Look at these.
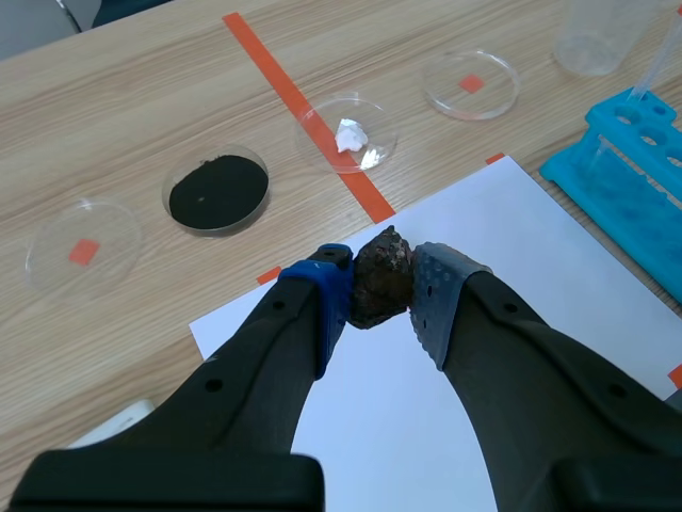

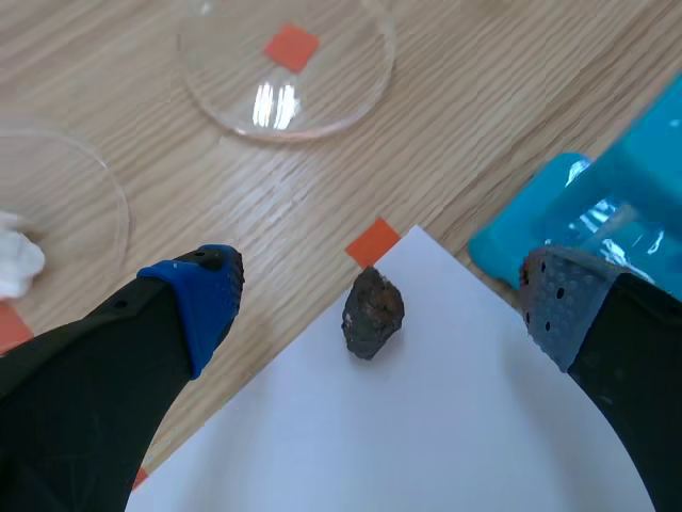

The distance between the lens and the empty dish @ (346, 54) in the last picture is 0.180 meters.
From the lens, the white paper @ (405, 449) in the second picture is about 0.131 meters away.
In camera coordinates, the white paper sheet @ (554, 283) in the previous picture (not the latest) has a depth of 0.305 meters.
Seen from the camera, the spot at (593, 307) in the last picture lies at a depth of 0.091 meters.
